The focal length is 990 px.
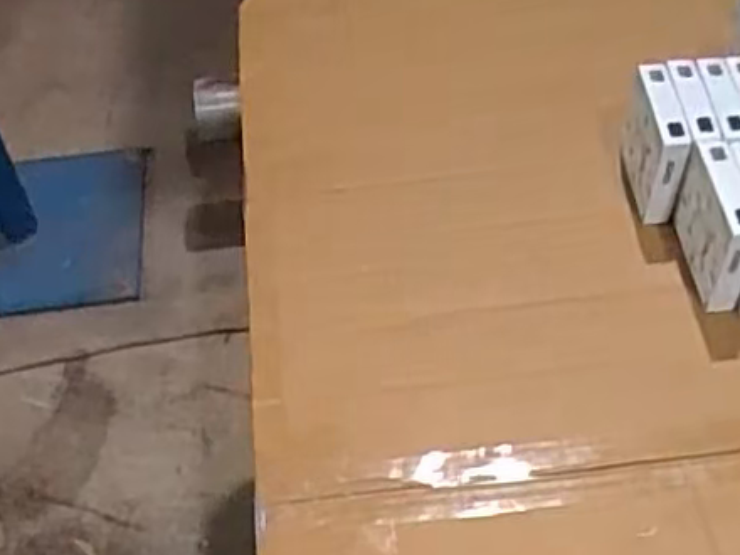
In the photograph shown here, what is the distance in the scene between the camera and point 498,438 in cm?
65.9

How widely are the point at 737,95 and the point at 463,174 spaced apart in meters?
0.21

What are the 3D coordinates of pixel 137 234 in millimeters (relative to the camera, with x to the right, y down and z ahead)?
(-434, -80, 1837)

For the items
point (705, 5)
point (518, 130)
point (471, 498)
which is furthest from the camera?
point (705, 5)

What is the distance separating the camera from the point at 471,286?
2.430 ft

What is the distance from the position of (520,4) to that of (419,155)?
0.638 ft

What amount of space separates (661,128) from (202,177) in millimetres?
1236

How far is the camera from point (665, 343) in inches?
27.54

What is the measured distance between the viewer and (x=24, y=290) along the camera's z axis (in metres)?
1.73

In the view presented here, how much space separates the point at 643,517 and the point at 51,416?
1.15 m

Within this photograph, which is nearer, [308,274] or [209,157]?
[308,274]

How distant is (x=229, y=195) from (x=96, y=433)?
1.644 ft

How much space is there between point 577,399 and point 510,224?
0.16 metres

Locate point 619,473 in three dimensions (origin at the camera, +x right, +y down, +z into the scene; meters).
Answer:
(0.155, 0.121, 0.629)

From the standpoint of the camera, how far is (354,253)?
2.503ft

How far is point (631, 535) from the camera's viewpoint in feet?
1.97

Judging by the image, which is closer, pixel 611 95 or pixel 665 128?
pixel 665 128

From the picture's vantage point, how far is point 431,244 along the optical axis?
0.76m

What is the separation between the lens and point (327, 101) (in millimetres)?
846

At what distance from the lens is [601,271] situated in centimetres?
74.7

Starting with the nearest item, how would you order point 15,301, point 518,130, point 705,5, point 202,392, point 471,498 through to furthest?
point 471,498, point 518,130, point 705,5, point 202,392, point 15,301

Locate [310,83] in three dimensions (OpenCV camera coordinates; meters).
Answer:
(-0.052, -0.170, 0.863)

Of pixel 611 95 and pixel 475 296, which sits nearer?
pixel 475 296
